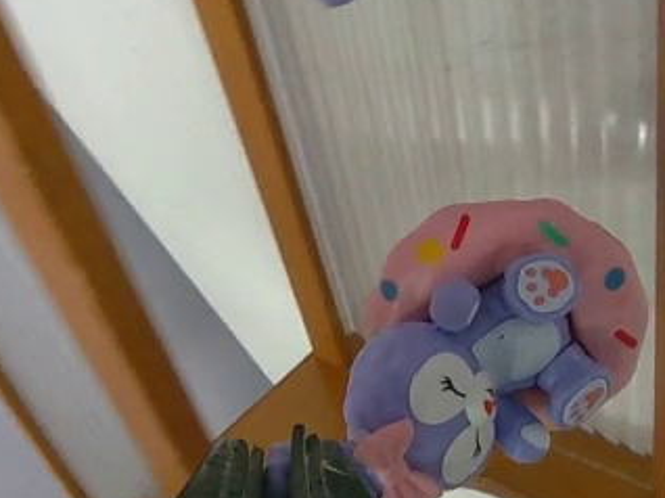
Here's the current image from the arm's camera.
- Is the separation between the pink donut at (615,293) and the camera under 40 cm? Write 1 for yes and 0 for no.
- 1
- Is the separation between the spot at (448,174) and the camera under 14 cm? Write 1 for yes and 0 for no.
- 0
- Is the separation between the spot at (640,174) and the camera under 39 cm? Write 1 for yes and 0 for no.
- 1
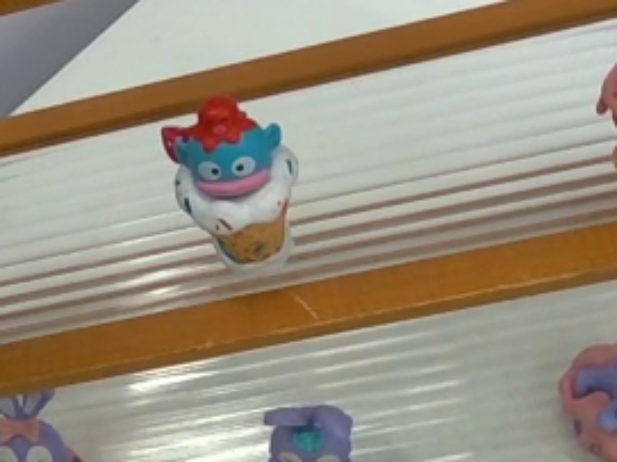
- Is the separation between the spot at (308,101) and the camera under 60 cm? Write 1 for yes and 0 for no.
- 1
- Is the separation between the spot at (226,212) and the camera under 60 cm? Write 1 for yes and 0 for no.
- 1
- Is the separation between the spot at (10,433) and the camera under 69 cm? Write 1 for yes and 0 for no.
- 1
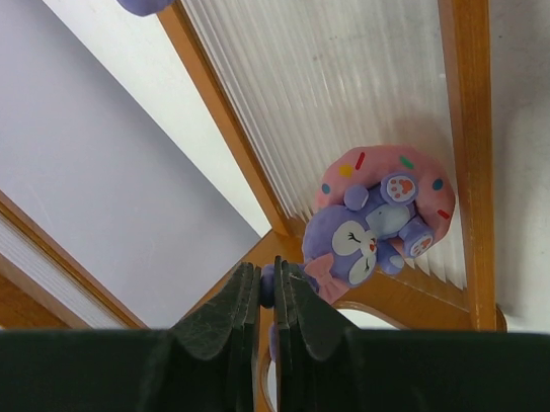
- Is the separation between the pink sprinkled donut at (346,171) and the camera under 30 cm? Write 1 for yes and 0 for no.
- 1
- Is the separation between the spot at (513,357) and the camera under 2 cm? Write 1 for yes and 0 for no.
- 0
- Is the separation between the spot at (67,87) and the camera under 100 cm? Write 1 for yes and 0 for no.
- 1
